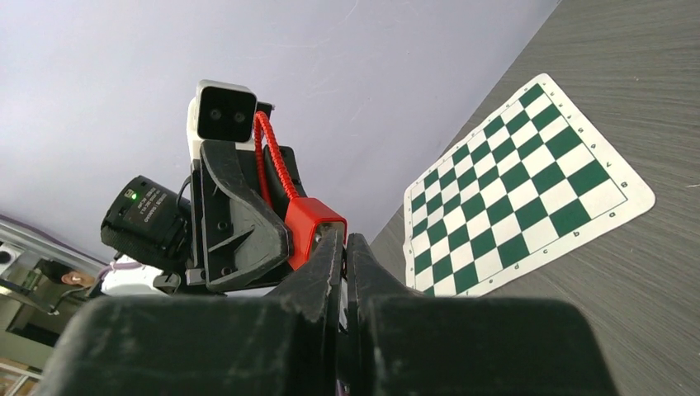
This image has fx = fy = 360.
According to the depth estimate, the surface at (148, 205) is 11.4 in from the camera.
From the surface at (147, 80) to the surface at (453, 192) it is 22.8 in.
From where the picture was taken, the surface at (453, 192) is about 23.8 in away.
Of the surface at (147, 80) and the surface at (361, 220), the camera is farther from the surface at (361, 220).
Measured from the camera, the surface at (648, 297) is 11.6 in away.
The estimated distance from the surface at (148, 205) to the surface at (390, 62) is 22.0 in.
